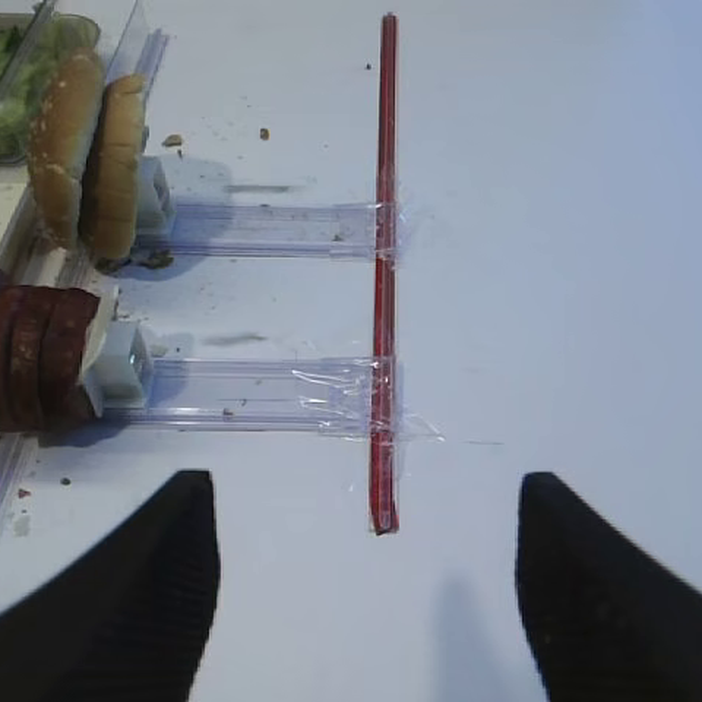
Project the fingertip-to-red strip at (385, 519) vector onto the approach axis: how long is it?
6.0 inches

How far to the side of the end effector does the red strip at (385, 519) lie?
0.3 inches right

